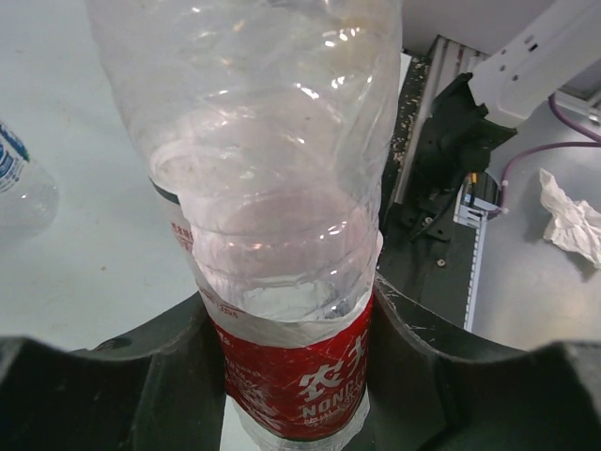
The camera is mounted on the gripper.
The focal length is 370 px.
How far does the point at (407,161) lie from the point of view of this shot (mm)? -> 531mm.
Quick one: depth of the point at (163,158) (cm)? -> 7.1cm.
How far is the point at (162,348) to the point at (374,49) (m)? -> 0.071m.
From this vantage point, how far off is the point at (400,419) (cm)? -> 8.1cm.
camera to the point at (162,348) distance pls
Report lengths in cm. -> 6.8cm.
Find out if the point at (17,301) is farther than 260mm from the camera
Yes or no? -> Yes.
